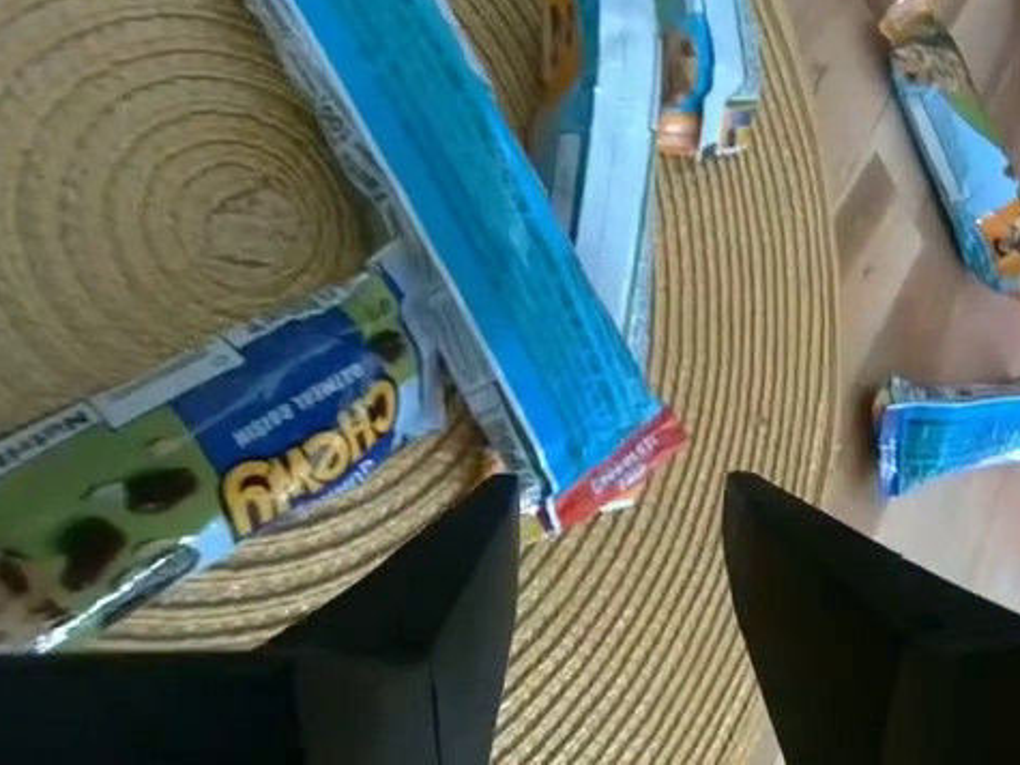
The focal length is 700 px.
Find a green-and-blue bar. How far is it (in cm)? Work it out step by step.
Position in the image: (179, 508)
Edge pixels: (95, 400), (175, 581)
Size in pixels = √((175 − 95)² + (581 − 400)²) = 198 px
Real size ≈ 3.0 cm
Depth = focal length × real size / size in pixels = 700 × 3.0 / 198 = 10.6 cm
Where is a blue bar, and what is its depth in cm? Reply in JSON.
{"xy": [479, 228], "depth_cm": 12.8}
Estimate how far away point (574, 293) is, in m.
0.134
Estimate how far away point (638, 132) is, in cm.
15.1
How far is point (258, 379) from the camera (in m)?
0.115
